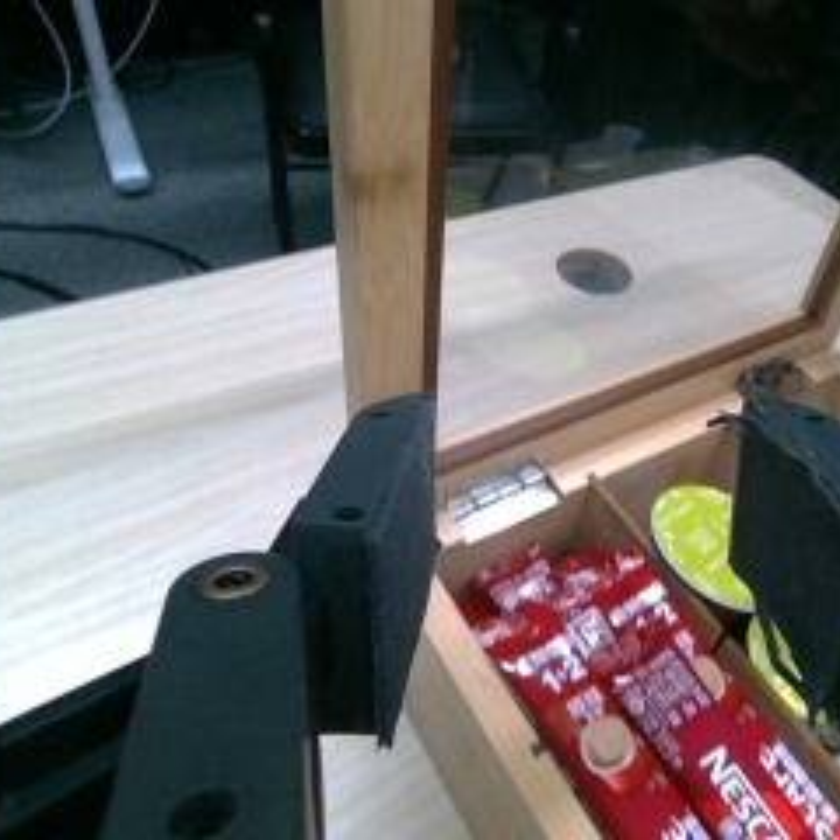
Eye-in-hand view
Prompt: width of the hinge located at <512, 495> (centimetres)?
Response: Approximately 1.9 centimetres.

